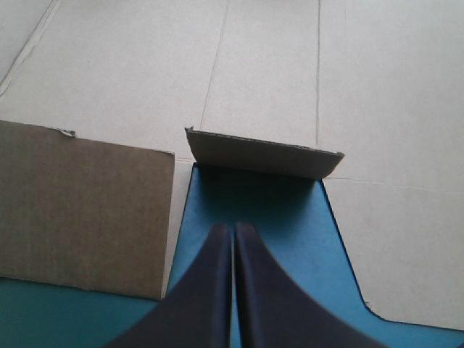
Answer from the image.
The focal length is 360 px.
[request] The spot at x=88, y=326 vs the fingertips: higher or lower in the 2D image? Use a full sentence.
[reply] The spot at x=88, y=326 is lower in the 2D image.
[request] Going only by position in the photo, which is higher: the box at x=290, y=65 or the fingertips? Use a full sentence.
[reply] The box at x=290, y=65 is higher in the photo.
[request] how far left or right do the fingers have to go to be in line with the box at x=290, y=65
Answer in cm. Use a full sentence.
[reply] Laterally, the box at x=290, y=65 lies away from the gripper tips by 6.0 cm to the right.
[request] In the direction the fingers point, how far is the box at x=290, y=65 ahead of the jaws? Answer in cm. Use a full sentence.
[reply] To be level with the box at x=290, y=65, the gripper must still advance 25.4 cm.
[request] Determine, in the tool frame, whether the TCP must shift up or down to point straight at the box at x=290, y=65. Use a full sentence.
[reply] In gripper coordinates, pointing straight at the box at x=290, y=65 requires the gripper to move up.
